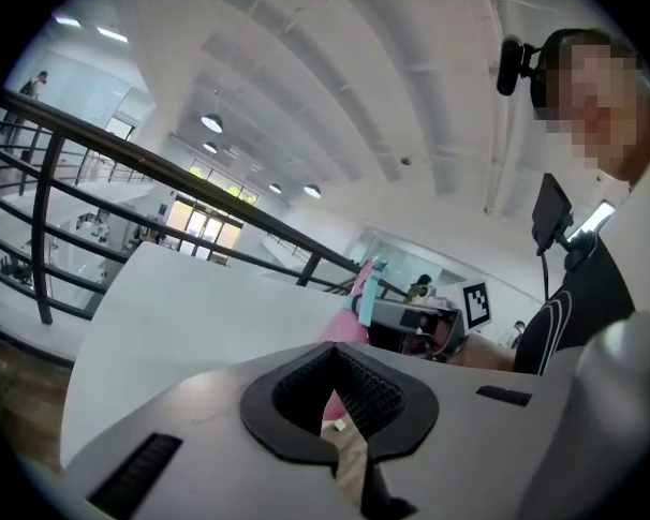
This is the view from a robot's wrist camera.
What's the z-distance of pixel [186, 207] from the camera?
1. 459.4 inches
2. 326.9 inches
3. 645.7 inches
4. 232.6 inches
4. 232.6 inches

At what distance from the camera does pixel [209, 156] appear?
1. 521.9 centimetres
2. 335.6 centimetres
1. 521.9 centimetres

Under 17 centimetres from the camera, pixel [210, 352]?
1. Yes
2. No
2. No

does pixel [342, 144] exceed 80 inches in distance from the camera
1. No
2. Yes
2. Yes

